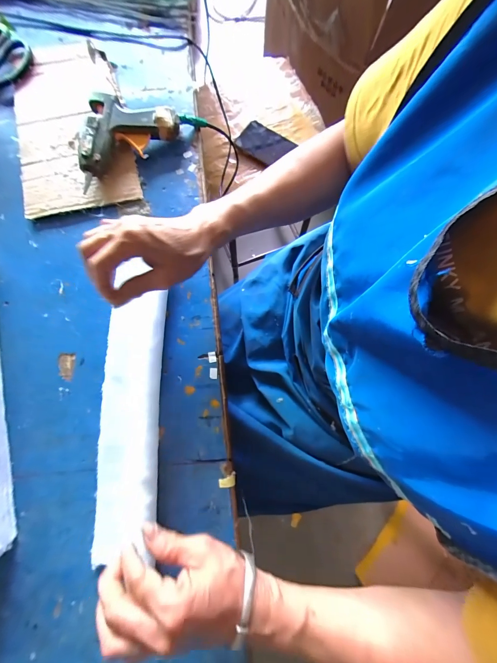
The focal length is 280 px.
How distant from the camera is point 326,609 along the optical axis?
227 millimetres

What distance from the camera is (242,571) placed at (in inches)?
8.83

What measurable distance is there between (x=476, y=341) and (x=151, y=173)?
0.405 metres

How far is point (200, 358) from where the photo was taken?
1.063ft

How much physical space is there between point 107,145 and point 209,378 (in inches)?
12.51

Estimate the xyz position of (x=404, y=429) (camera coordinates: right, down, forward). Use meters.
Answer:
(0.104, 0.066, 0.187)

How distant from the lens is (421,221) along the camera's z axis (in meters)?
0.172

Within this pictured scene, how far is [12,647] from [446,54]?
573mm

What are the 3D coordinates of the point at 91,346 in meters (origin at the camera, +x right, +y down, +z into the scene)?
(-0.184, 0.018, 0.329)

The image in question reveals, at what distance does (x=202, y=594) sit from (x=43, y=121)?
0.571 m

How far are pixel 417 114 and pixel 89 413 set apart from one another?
0.387m

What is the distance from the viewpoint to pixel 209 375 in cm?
32.0

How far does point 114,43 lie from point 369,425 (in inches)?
24.57

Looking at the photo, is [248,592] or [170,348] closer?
[248,592]

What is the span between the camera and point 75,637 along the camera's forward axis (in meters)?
0.268

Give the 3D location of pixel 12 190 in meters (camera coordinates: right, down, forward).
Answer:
(-0.311, -0.186, 0.369)

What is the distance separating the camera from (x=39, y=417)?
0.308 metres

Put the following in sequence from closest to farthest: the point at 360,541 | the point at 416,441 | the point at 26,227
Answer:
the point at 416,441 → the point at 26,227 → the point at 360,541

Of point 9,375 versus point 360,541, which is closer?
point 9,375

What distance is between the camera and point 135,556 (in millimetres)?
219

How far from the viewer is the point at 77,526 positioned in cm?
28.7

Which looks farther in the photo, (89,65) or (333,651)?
(89,65)

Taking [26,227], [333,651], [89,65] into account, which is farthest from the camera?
[89,65]
